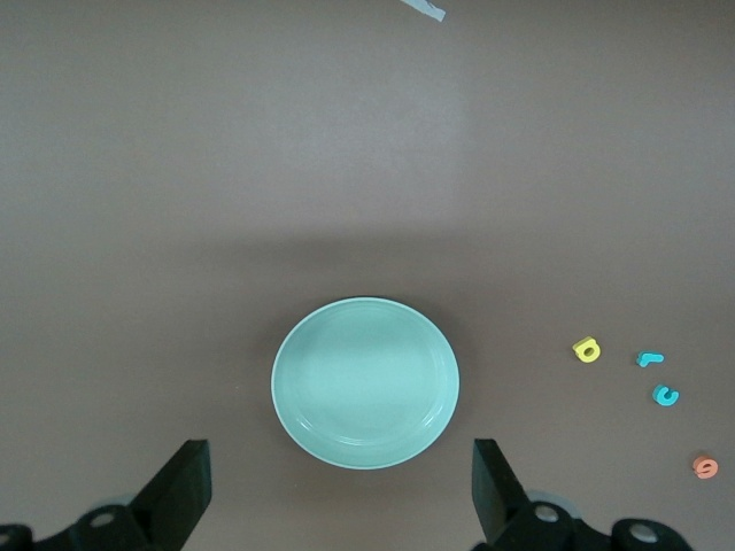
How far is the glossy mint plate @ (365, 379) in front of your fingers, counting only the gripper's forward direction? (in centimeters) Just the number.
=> 32.0
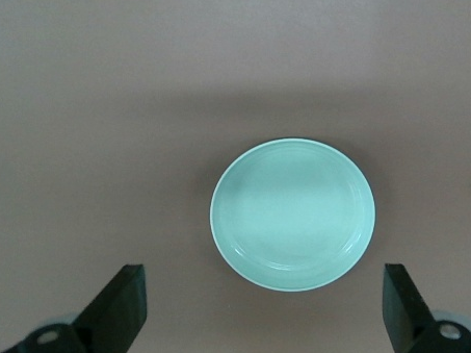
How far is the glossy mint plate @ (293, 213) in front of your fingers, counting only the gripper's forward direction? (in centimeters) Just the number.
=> 33.4
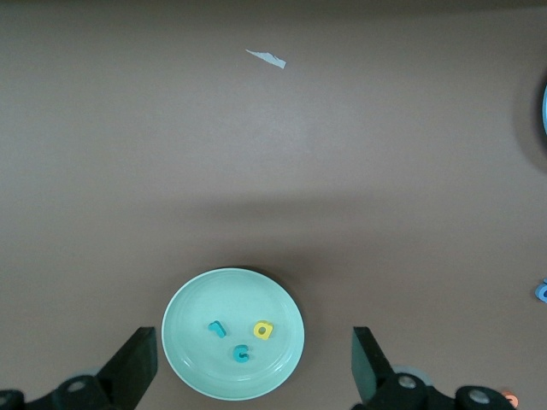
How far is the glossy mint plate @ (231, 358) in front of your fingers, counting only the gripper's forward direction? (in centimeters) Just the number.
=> 30.4
